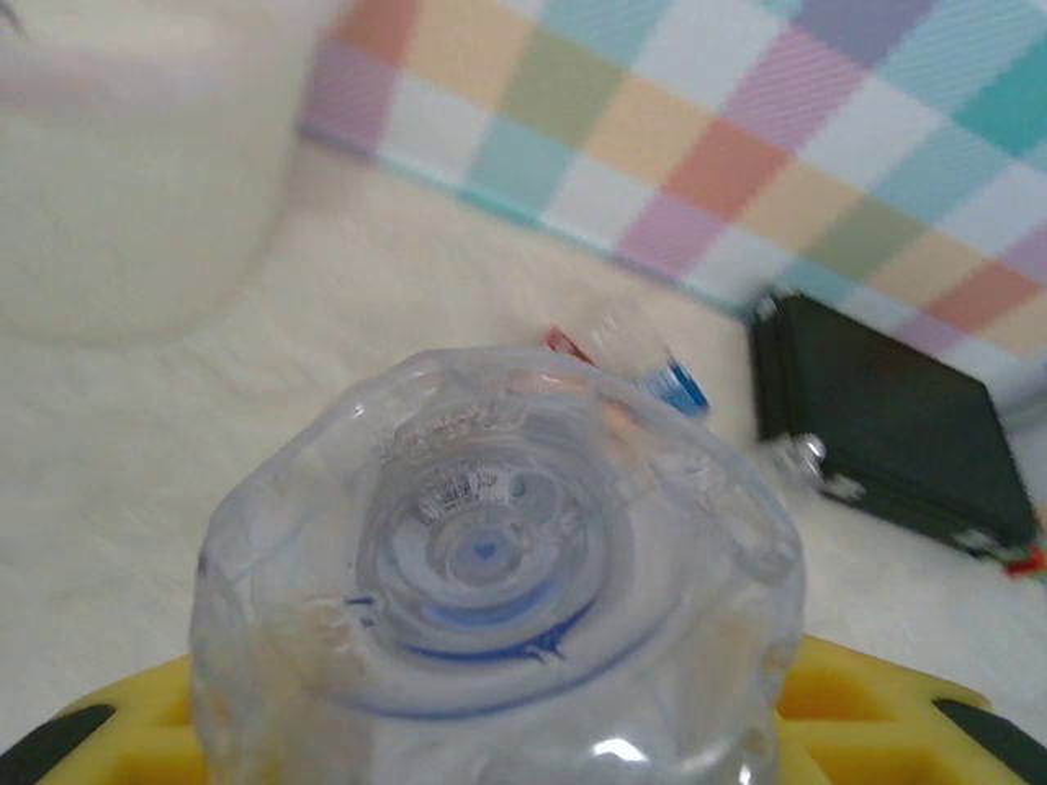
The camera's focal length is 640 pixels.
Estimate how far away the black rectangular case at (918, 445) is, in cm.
64.2
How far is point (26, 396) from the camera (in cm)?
37.2
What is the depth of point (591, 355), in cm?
54.0
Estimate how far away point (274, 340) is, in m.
0.459
